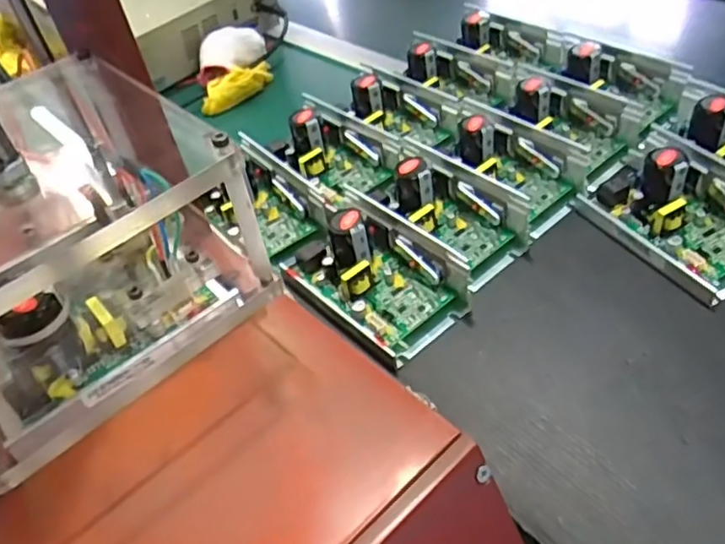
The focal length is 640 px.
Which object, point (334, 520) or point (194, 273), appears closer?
point (334, 520)

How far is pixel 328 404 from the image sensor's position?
0.317 metres

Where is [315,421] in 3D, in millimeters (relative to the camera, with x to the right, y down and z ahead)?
(-23, 73, 312)

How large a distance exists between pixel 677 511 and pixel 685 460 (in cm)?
3.3

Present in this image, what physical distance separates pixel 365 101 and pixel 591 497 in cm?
39.3

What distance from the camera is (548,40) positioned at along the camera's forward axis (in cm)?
63.3

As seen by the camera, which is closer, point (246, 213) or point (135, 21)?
point (246, 213)

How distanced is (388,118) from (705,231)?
0.982 feet

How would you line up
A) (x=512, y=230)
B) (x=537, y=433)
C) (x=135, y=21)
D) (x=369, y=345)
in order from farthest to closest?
(x=135, y=21) > (x=512, y=230) > (x=369, y=345) > (x=537, y=433)

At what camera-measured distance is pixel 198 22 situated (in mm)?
868

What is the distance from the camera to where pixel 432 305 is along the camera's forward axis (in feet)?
1.448

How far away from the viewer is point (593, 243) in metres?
0.480

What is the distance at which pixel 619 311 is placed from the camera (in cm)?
43.9

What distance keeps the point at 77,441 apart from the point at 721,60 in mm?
1140

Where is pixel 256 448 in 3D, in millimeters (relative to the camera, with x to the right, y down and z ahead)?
(-51, 84, 306)

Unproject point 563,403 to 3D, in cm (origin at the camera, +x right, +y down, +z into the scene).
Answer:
(12.4, 8.1, 39.2)

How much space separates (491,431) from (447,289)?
10.7 centimetres

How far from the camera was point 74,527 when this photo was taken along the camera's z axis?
0.933 feet

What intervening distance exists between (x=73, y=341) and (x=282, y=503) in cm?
13.6

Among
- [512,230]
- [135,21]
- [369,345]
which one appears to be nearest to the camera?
[369,345]

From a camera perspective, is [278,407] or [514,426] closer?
[278,407]

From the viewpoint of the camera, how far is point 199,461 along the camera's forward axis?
11.93 inches

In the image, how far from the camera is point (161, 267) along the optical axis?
1.040 ft
